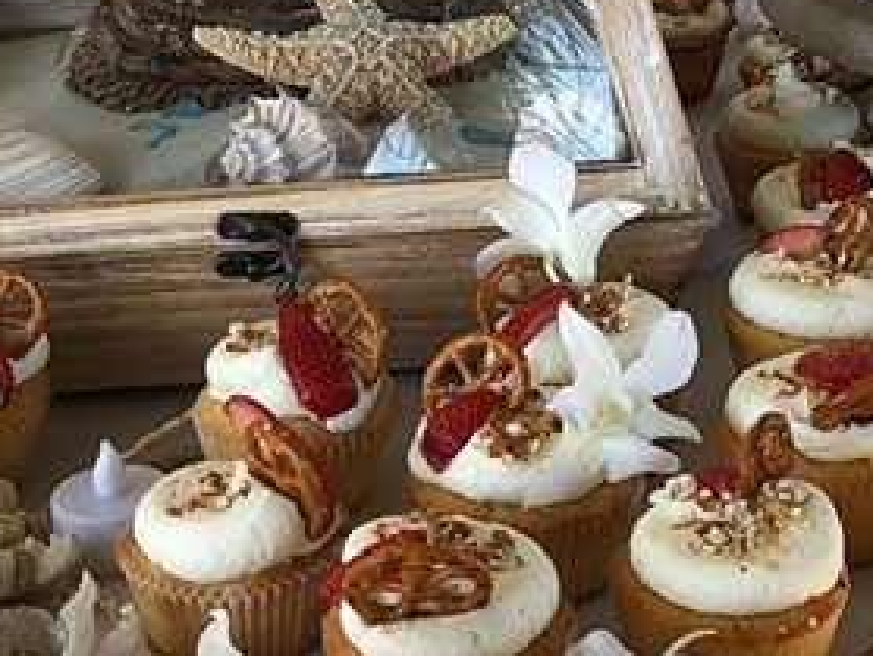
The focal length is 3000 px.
the starfish located at (359, 48) distance to camera:
39 inches
